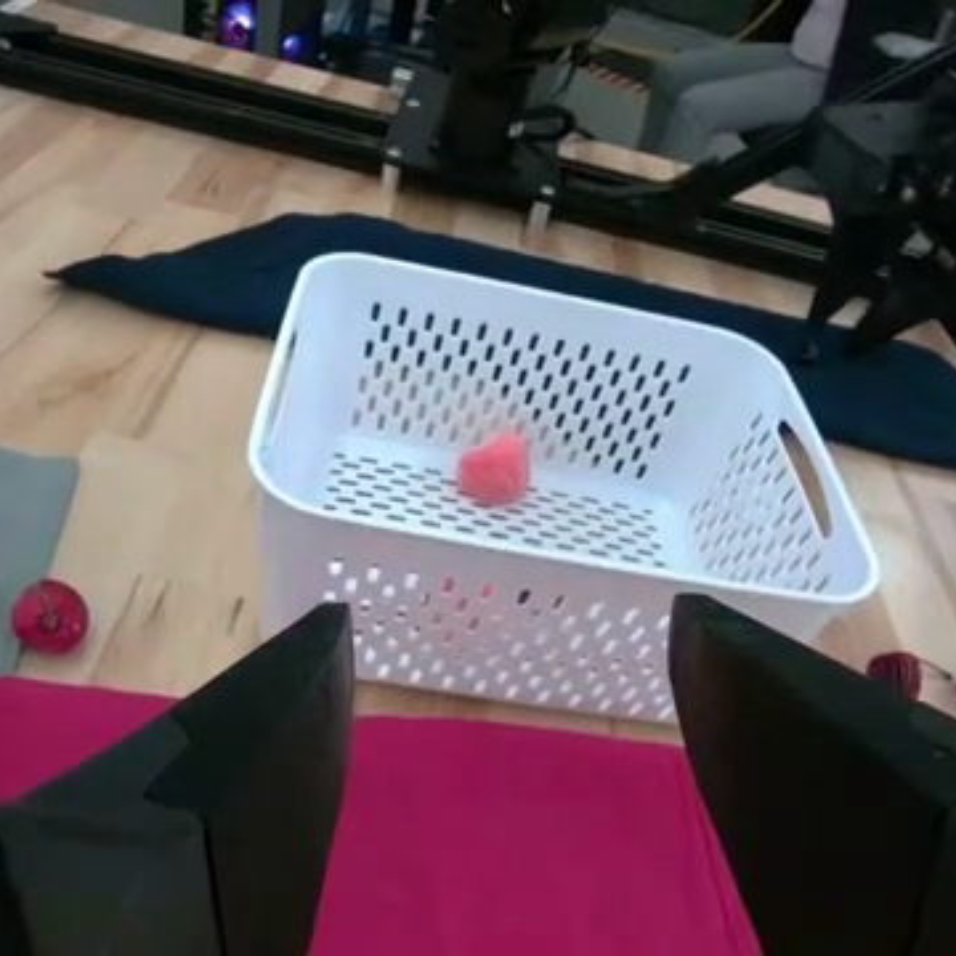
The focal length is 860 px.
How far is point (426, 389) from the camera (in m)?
0.374
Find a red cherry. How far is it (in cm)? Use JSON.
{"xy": [51, 612], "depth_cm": 27.5}
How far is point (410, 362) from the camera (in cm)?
36.5
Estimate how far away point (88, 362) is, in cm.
39.0
